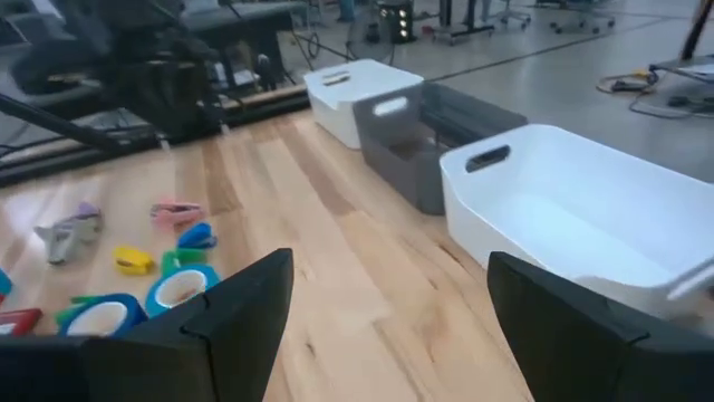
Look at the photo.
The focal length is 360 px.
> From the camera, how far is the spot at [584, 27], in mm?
4307mm.
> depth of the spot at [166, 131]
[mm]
394mm.
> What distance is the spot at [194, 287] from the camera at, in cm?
32.7cm.
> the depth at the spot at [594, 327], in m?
0.064m.
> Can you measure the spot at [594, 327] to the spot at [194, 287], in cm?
32.8cm.
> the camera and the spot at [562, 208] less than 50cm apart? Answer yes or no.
Yes.
